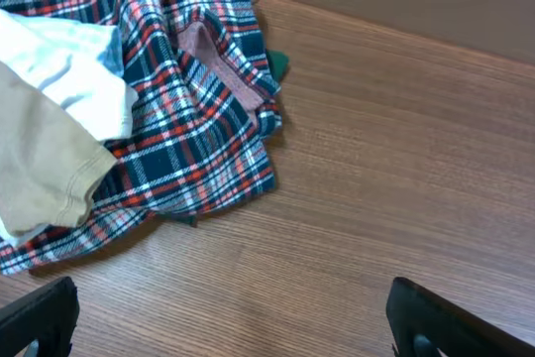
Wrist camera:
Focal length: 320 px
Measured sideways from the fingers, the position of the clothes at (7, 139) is 14.7 centimetres left.
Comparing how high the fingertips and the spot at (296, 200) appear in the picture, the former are lower.
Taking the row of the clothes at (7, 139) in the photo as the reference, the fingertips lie below it.
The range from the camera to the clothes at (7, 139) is 20.6 centimetres.
